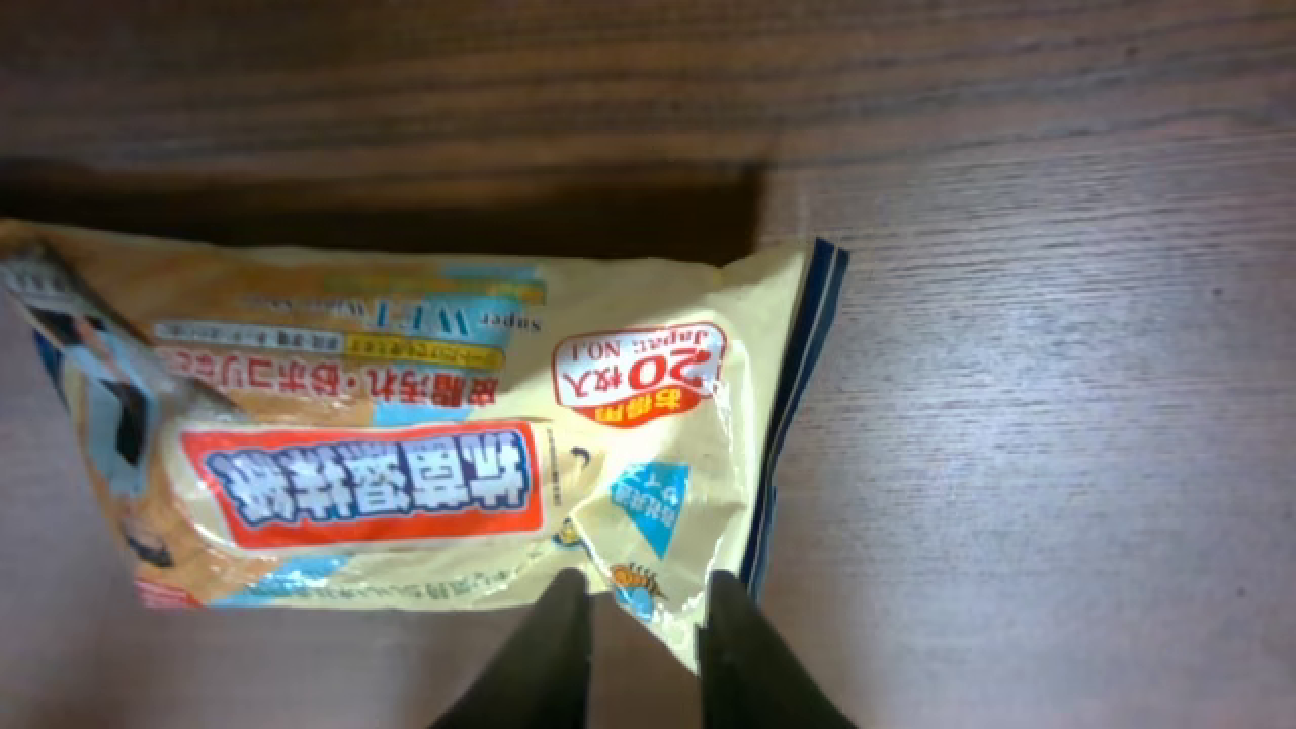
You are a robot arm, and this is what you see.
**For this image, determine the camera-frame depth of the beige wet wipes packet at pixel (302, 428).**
154 mm

